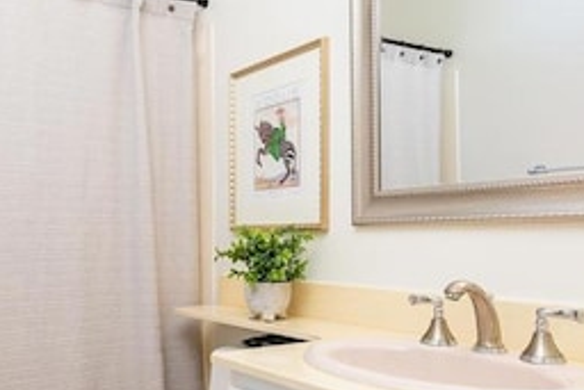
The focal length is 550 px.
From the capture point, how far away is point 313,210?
1611 millimetres

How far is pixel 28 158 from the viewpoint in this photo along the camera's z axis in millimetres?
1593

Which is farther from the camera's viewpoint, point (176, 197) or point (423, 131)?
point (176, 197)

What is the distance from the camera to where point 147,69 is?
6.27 ft

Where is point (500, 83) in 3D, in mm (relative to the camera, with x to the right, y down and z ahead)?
(407, -222, 1289)

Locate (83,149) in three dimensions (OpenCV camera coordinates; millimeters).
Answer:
(-698, -150, 1720)

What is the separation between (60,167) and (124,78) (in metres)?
0.40

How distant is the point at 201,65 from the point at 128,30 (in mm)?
298

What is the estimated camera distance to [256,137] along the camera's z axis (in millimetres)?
1820

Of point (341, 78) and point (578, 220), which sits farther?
point (341, 78)

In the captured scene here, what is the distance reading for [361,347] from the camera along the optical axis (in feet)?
3.90

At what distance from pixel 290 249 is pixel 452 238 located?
43 centimetres

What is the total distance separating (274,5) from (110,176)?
75cm

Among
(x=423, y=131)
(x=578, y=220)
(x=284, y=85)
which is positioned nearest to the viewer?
(x=578, y=220)

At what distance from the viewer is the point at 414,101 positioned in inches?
56.2

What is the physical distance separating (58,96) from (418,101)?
1.08 metres

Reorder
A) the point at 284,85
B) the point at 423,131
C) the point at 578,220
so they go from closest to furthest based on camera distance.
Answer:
the point at 578,220 → the point at 423,131 → the point at 284,85

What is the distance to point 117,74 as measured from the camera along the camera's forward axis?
6.03ft

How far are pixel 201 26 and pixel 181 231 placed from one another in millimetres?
762

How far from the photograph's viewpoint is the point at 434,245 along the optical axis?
1.34 meters

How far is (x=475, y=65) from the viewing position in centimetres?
133

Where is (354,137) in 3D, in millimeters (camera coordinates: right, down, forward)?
(140, -140, 1517)

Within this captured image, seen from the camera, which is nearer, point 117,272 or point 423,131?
point 423,131
